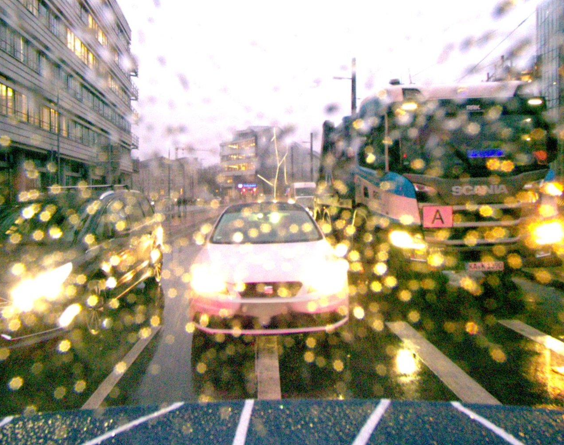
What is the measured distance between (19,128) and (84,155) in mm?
9910

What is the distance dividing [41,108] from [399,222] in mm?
24877

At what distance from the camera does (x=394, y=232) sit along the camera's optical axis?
18.6 ft

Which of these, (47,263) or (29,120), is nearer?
(47,263)

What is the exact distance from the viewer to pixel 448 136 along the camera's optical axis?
704 cm

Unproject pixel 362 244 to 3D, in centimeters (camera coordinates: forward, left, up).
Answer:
(713, -137, -36)

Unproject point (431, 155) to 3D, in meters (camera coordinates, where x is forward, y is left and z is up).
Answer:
(7.33, -2.62, 1.20)

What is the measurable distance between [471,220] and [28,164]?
85.9ft

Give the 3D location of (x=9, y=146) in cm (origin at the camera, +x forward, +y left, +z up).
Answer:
(1984, 1435, 398)

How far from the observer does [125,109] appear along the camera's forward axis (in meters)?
43.0

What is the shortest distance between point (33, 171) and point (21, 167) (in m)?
3.14

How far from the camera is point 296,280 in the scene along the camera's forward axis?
4.23 meters

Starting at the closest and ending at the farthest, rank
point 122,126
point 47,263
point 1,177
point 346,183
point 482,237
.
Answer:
point 47,263 → point 482,237 → point 346,183 → point 1,177 → point 122,126

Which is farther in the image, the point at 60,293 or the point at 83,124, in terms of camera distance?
the point at 83,124

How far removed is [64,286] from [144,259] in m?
2.40

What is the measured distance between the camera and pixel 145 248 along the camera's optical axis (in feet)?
21.2

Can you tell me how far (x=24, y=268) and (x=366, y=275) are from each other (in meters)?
5.18

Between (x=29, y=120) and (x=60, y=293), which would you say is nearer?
(x=60, y=293)

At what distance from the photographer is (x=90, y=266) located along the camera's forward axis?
4519mm

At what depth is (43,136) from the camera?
75.1ft

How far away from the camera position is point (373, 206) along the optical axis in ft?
20.6

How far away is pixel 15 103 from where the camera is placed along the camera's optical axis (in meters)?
20.1

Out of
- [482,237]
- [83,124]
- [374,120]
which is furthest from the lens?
[83,124]
